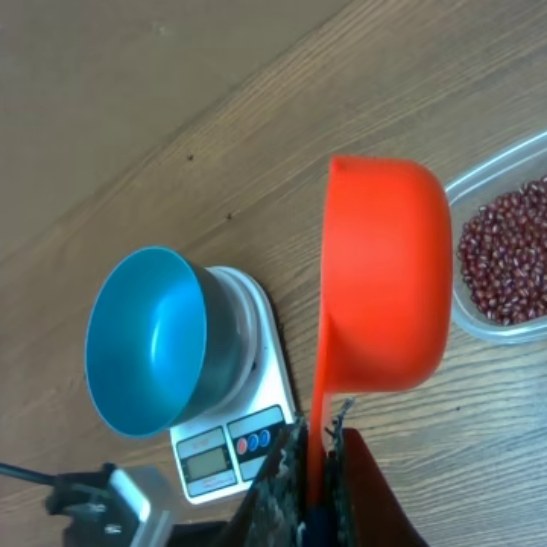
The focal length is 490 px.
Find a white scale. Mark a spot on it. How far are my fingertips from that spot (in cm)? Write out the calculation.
Where the fingertips would meet: at (332, 452), depth: about 9.5 cm
White scale: at (224, 439), depth: about 46.8 cm
Forward = object depth - fingertip depth = 46.8 - 9.5 = 37.3 cm
Right of the fingertips: about -10.3 cm
Down from the fingertips: about 12.5 cm
Straight-line distance = sqrt(forward^2 + right^2 + down^2) = sqrt(37.3^2 + (-10.3)^2 + 12.5^2) = 40.7 cm
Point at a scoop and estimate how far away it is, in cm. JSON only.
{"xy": [386, 256], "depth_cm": 9.2}
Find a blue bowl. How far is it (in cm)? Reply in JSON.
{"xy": [163, 344], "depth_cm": 50.7}
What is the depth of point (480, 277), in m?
0.348
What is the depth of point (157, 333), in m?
0.510
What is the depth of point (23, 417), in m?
0.701
